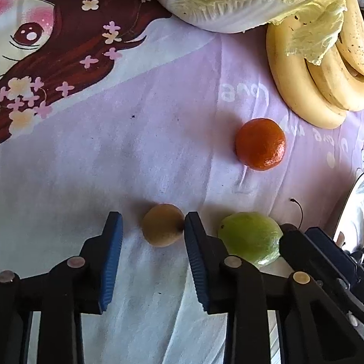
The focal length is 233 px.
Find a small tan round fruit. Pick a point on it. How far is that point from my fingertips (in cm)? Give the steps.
Where the fingertips would meet: pixel (151, 219), depth ~ 13.1 cm
Small tan round fruit: pixel (163, 225), depth ~ 12.2 cm
Forward = object depth - fingertip depth = 12.2 - 13.1 = -0.9 cm
Right of the fingertips ~ 0.7 cm
Down from the fingertips ~ 0.1 cm
Total distance = sqrt(forward**2 + right**2 + down**2) = sqrt((-0.9)**2 + 0.7**2 + 0.1**2) = 1.1 cm
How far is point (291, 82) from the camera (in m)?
0.17
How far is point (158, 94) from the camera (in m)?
0.15
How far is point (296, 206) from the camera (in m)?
0.18
